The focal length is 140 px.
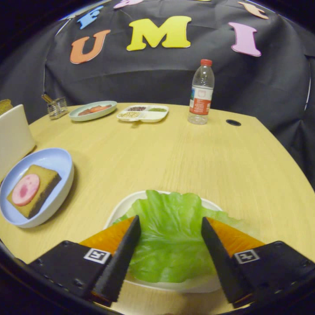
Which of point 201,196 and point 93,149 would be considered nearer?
point 201,196

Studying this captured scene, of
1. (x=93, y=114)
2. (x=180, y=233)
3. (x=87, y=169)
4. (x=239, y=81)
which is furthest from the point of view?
(x=239, y=81)

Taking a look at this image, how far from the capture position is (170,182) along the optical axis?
0.227 m

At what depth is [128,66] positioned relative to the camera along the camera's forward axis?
0.625 metres

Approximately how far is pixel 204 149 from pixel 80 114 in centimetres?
54.8

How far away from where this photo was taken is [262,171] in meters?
0.224

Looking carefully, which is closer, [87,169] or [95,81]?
[87,169]

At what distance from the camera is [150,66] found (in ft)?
2.000

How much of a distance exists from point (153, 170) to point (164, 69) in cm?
66.2

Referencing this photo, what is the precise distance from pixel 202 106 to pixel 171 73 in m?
0.414

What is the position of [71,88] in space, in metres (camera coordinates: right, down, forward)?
(-0.647, -0.563, 0.747)

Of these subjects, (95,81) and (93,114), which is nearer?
(93,114)

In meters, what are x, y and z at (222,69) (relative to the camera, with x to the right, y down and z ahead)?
(0.314, -0.526, 0.530)

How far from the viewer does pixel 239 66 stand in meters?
0.481

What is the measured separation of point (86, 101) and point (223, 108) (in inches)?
34.40

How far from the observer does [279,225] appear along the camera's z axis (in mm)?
121

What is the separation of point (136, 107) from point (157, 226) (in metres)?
0.513

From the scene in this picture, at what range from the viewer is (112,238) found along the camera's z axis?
0.094 metres

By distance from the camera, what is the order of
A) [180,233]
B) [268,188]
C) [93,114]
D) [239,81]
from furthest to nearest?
[239,81], [93,114], [268,188], [180,233]

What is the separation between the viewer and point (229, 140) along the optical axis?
334 millimetres

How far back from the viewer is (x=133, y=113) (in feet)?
1.565

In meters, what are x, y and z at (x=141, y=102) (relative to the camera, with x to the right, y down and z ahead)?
(-0.104, -0.366, 0.759)

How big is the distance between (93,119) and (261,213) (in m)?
0.621
